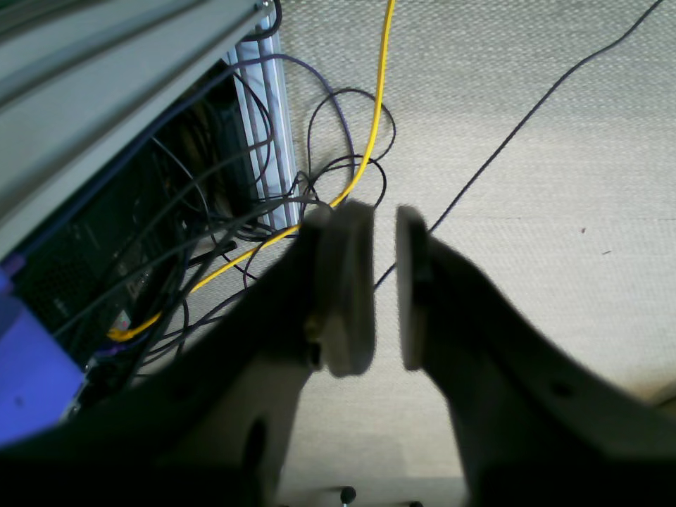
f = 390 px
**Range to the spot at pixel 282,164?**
61.2 cm

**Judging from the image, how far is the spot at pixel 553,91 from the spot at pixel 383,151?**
26.7 cm

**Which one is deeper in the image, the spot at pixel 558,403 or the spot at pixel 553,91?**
the spot at pixel 553,91

